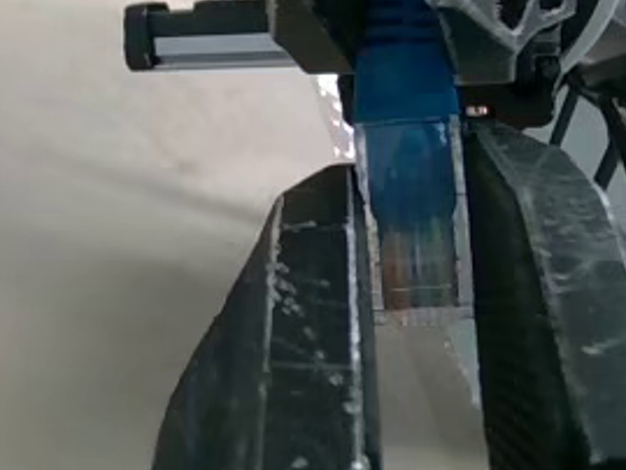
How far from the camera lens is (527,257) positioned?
72 millimetres

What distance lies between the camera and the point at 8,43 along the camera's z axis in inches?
10.05

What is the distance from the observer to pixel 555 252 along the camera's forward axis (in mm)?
71

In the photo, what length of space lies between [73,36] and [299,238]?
0.708ft

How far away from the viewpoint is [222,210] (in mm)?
259

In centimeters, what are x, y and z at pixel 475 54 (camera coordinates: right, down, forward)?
(1.8, -2.0, 9.9)

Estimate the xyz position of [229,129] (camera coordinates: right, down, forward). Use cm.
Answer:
(-2.6, -3.3, 28.6)

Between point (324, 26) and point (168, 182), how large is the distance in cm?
16.8

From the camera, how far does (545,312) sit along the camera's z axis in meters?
0.07

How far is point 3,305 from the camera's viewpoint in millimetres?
198

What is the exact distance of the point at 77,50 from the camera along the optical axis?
0.888ft

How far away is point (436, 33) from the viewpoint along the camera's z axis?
9.7 centimetres

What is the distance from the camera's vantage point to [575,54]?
17.0 cm

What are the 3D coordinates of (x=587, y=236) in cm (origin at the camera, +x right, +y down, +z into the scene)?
(2.2, 0.0, 7.3)
